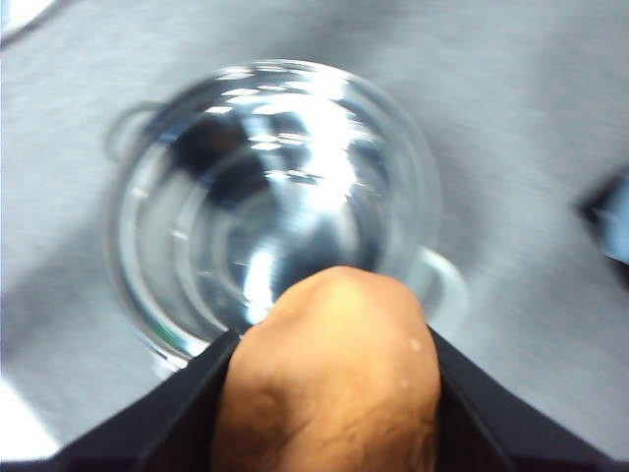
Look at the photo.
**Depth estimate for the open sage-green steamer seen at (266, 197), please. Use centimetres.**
Depth: 43.3 centimetres.

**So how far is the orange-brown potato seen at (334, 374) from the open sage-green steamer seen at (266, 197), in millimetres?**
It's about 361 millimetres.

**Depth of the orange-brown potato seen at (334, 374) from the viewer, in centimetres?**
Looks like 8.1 centimetres.

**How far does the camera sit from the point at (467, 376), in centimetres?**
That's 9.2 centimetres.

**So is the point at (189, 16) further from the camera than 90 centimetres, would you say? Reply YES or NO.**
NO

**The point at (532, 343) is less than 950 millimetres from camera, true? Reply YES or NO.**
YES

